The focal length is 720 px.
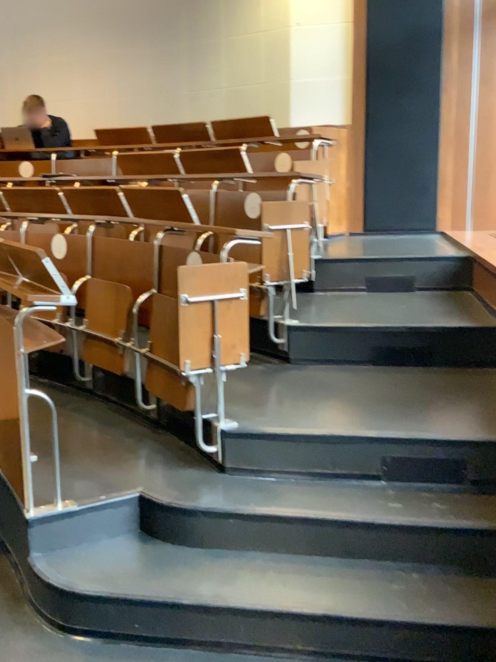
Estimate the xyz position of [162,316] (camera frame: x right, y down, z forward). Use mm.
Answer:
(-405, -70, 3397)

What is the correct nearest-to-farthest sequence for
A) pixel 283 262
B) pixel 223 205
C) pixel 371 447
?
pixel 371 447
pixel 283 262
pixel 223 205

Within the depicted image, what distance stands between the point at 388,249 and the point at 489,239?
32.1 inches

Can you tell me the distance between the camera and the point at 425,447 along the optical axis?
2.76m

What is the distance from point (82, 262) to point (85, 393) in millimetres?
717

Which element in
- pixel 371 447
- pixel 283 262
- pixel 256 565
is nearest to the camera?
pixel 256 565

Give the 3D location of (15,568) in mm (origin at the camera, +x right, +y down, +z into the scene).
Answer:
(-893, 909, 2759)

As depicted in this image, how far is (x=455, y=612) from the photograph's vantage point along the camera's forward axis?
2.25 meters

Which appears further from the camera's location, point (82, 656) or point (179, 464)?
point (179, 464)

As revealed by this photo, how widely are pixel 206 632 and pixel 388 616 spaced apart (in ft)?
1.86

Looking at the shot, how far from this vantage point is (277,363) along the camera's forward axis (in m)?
3.73

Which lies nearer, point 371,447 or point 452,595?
point 452,595

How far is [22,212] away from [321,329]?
6.74 feet

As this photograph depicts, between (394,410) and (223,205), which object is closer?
(394,410)

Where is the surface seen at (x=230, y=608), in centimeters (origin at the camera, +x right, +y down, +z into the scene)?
(-6, 87, 229)

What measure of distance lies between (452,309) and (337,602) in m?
2.21

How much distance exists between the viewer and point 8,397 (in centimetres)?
290

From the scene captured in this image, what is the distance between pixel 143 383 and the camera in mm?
3412

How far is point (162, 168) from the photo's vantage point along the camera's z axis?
15.7 feet

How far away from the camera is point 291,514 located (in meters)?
2.55

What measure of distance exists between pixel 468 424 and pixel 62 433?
5.80 ft

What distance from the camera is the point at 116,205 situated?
3958 mm

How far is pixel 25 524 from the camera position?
2756mm
